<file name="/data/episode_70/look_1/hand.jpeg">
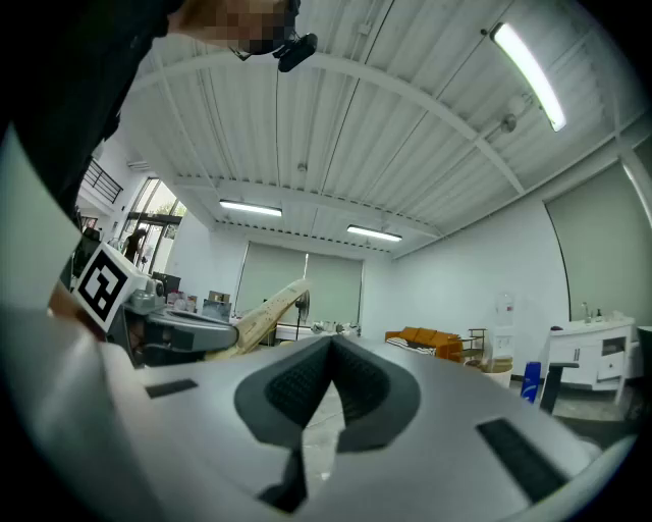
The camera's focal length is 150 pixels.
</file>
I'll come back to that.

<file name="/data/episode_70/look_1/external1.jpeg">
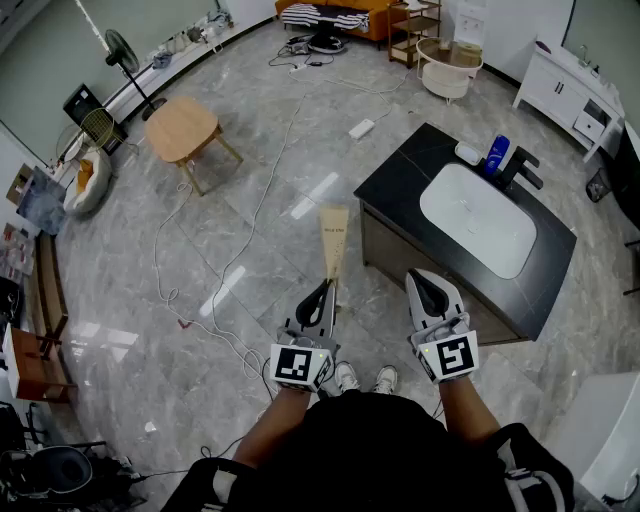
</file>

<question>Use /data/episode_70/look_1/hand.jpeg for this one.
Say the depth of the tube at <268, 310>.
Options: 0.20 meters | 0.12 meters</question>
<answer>0.20 meters</answer>
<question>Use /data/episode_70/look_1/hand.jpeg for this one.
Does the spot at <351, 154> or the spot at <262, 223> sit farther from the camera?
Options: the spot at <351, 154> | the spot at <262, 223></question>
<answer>the spot at <262, 223></answer>
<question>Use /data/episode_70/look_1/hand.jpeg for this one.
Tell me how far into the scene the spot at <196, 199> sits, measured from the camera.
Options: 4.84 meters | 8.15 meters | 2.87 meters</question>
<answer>2.87 meters</answer>
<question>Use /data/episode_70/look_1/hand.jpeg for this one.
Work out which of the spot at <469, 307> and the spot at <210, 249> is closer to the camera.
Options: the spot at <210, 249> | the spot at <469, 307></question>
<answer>the spot at <469, 307></answer>
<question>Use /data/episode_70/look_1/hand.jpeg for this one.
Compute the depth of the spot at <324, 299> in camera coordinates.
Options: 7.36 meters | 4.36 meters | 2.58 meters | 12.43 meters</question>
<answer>4.36 meters</answer>
